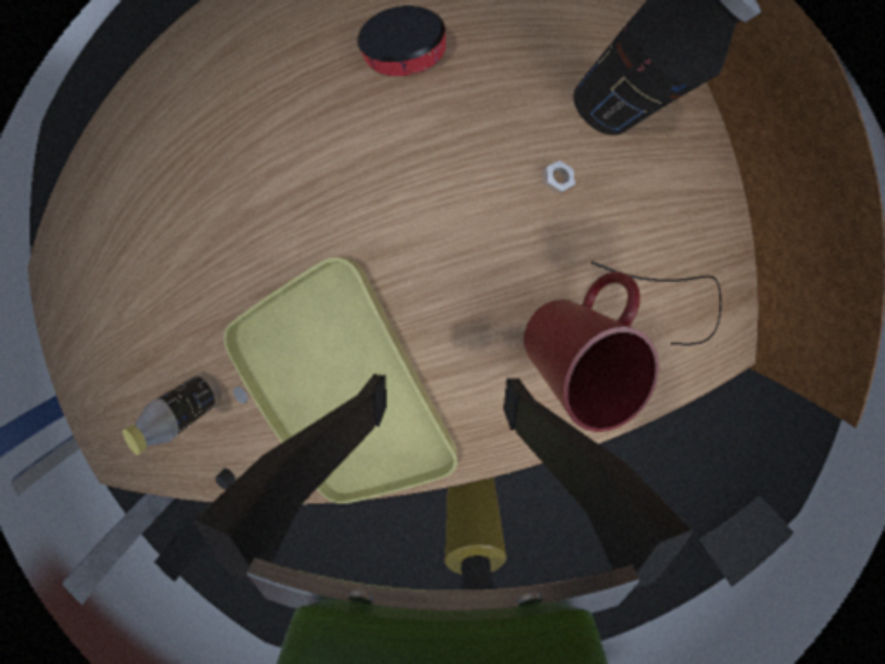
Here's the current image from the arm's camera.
[request] Which side of the fingers is the can on, and how far over?
[reply] left 3.8 centimeters
[request] Is the spot at pixel (457,472) right of the gripper or left of it?
[reply] right
[request] Which of the tray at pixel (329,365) and the nut is closer to the fingertips of the robot arm?
[reply] the tray
